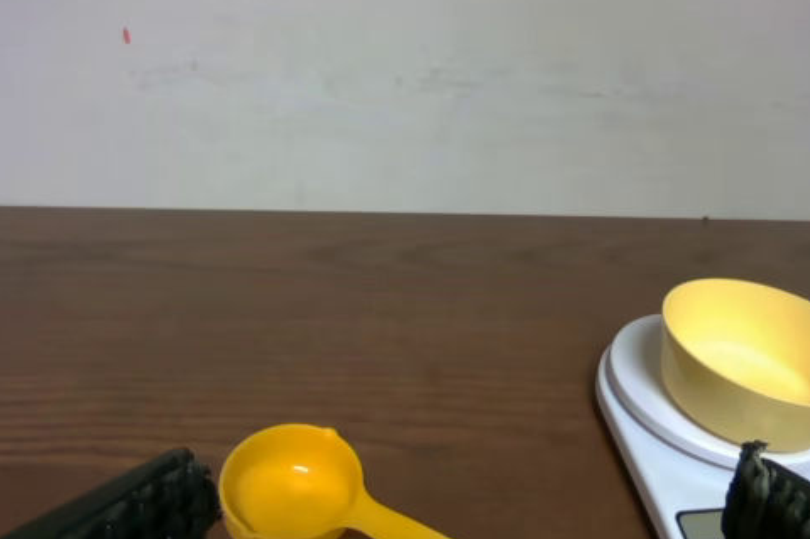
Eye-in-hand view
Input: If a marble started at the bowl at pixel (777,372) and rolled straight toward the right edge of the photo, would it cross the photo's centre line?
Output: no
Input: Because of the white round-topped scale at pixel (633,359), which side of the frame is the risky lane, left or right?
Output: right
